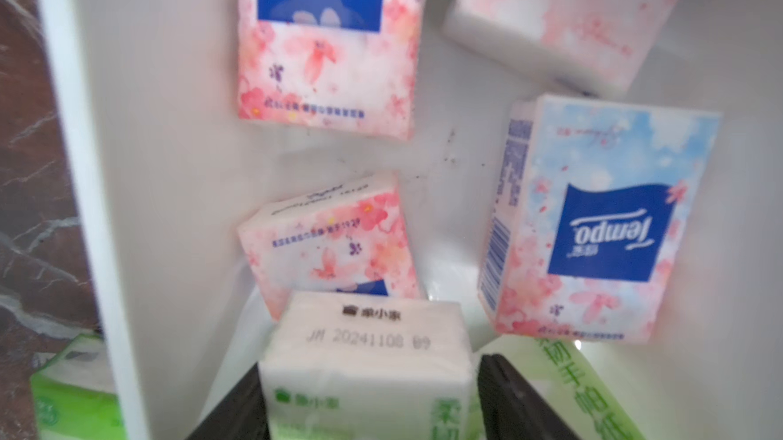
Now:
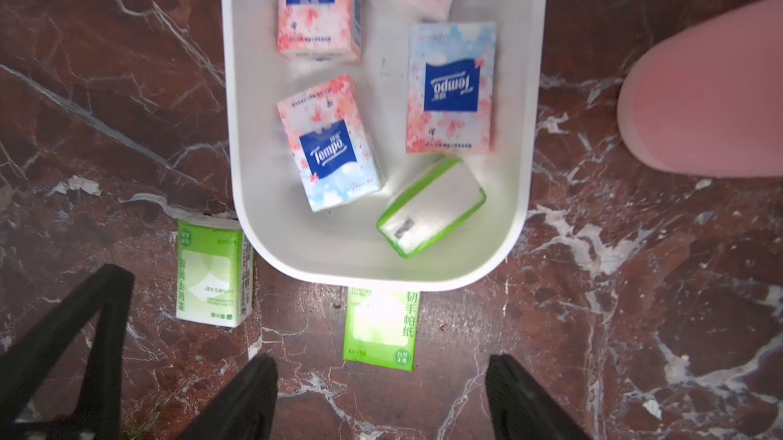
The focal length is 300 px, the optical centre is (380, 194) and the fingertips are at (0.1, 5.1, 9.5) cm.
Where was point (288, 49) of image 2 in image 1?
[261, 120]
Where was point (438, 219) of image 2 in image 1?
out of view
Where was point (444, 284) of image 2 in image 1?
out of view
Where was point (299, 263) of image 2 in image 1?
out of view
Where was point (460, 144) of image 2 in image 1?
[604, 334]
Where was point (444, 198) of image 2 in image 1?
out of view
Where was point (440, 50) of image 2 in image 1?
[602, 161]
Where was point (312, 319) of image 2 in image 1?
out of view
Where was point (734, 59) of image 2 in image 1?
out of view
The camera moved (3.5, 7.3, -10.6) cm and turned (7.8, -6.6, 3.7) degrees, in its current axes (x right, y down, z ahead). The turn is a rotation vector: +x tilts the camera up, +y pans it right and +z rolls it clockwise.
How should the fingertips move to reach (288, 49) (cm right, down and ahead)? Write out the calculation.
Match in image 1: (261, 120)
Lens distortion: small, but non-square pixels can throw off triangulation
Estimated depth ≈ 19.7 cm
Right of the camera ≈ -6.1 cm
Down from the camera ≈ -8.9 cm
From the fingertips = (right, down, depth) − fingertips = (-6.1, -8.9, 19.7) − (0.1, 5.1, 9.5) = (-6.2, -14.0, 10.2) cm
Between the fingers? no
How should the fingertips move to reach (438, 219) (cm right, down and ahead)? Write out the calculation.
Match in image 1: out of view, so can't triangulate
Estimated depth ≈ 15.1 cm
Right of the camera = (x − centre x) × depth / focal length = (438 − 380) × 15.1 / 300 = 2.9 cm
Down from the camera = (y − centre y) × depth / focal length = (219 − 194) × 15.1 / 300 = 1.3 cm
From the fingertips = (right, down, depth) − fingertips = (2.9, 1.3, 15.1) − (0.1, 5.1, 9.5) = (2.8, -3.8, 5.6) cm
Between the fingers? no
